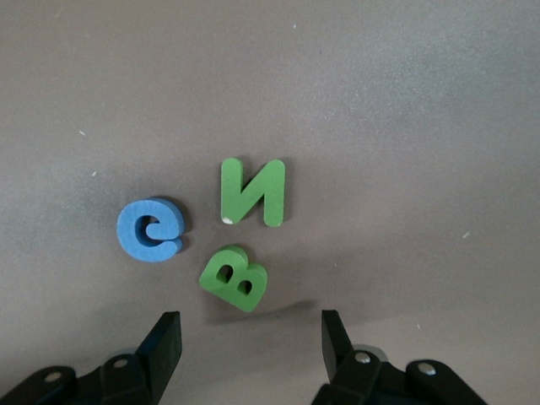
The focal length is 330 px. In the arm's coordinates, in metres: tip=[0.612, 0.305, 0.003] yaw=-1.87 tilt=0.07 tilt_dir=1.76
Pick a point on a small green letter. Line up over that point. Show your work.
Small green letter: at (267, 185)
Spot straight below the gripper: (252, 316)
Error right in the image ≈ 0.010 m
Error up in the image ≈ 0.069 m
Image right, in the arm's axes = (cos(yaw), sin(yaw)) = (cos(-1.87), sin(-1.87)) = (-0.295, -0.956)
Image up, in the arm's axes = (-sin(yaw), cos(yaw)) = (0.956, -0.295)
Move = error right × image right + error up × image up = 0.010 × (-0.295, -0.956) + 0.069 × (0.956, -0.295) = (0.063, -0.030) m
Goal = tip + move = (0.612, 0.305) + (0.063, -0.030) = (0.675, 0.275) m
Length of the move = √(0.063² + (-0.030)²) = 0.070 m
Lined up to begin with (within 0.02 m)? 0.070 ≥ 0.02, so no
